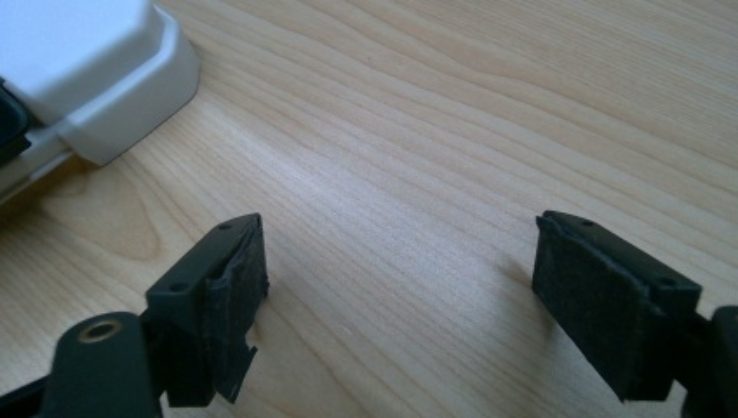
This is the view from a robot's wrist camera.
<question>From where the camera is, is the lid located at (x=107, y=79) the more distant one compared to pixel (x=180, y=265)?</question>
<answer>yes</answer>
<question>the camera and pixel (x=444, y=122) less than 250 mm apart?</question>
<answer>yes</answer>
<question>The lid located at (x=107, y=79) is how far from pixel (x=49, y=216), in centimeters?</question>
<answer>approximately 4.7 cm</answer>
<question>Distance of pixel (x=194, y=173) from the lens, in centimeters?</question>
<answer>approximately 12.6 cm</answer>
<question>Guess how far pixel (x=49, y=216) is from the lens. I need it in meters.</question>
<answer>approximately 0.118 m</answer>
